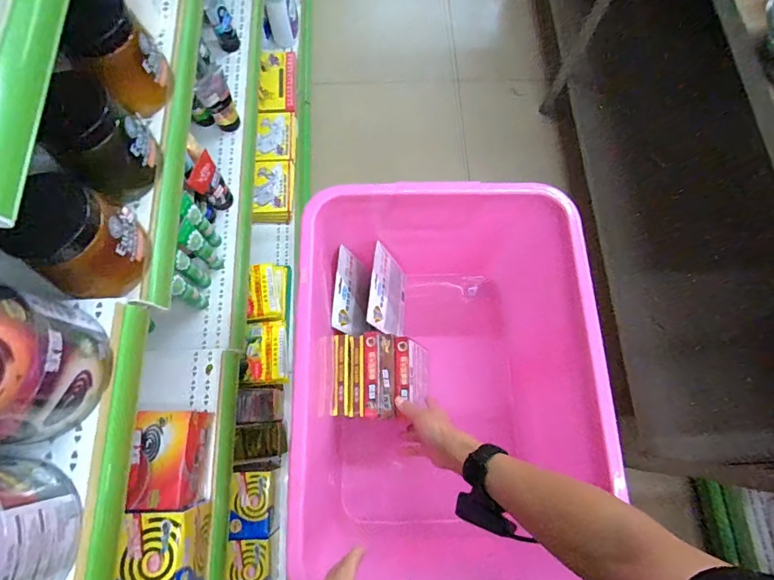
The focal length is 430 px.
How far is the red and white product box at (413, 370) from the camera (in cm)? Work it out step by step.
Edge pixels: (411, 338), (412, 402)
Physical size ≈ 11.2 cm
Apparent size = sqrt((412 - 411)^2 + (402 - 338)^2) = 64 px
Depth = focal length * physical size / apparent size = 430 * 11.2 / 64 = 75.2 cm
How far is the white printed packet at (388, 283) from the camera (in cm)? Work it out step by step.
Edge pixels: (388, 250), (384, 334)
Physical size ≈ 15.7 cm
Apparent size = sqrt((388 - 384)^2 + (334 - 250)^2) = 84 px
Depth = focal length * physical size / apparent size = 430 * 15.7 / 84 = 80.4 cm
